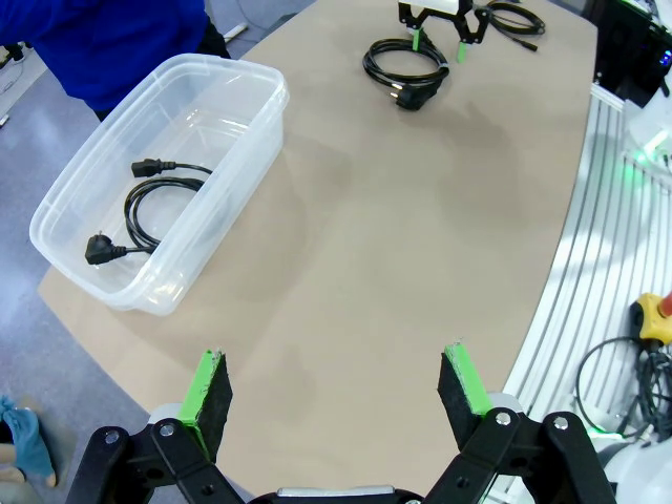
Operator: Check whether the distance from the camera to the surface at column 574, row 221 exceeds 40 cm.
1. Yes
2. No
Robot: 1
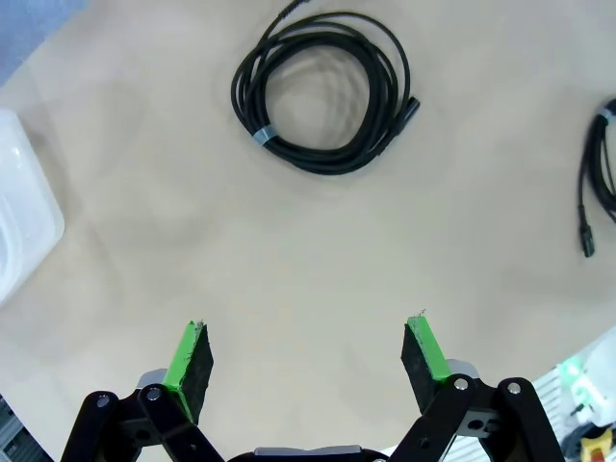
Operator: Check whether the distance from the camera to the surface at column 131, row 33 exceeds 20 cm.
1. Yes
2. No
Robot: 1
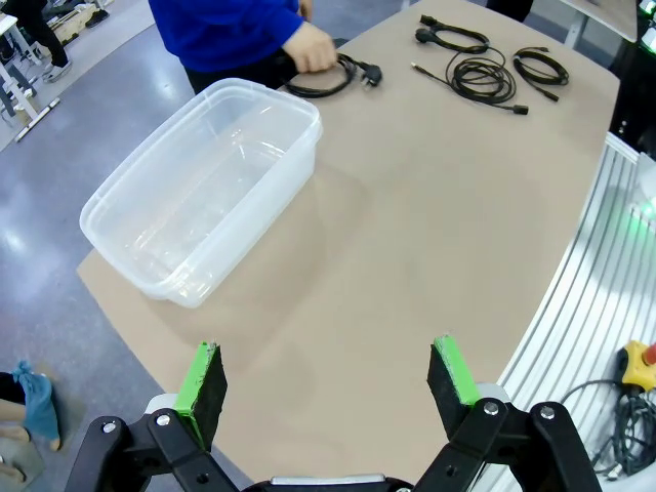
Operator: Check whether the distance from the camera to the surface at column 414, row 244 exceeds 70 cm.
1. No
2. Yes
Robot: 1
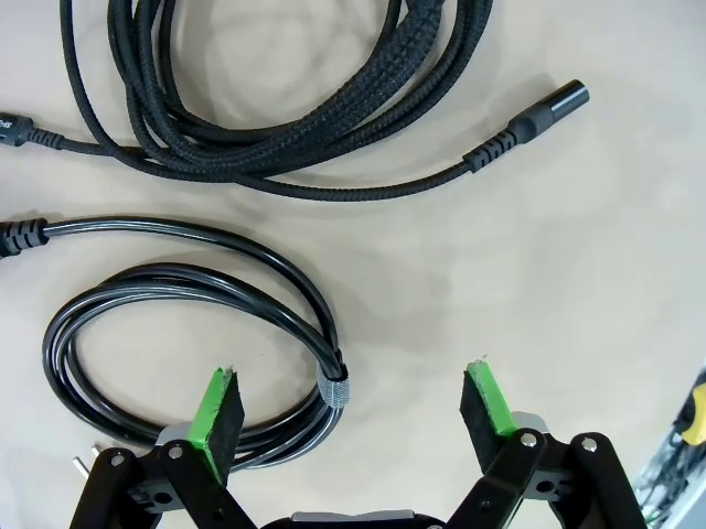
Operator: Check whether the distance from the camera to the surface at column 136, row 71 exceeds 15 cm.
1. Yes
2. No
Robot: 2
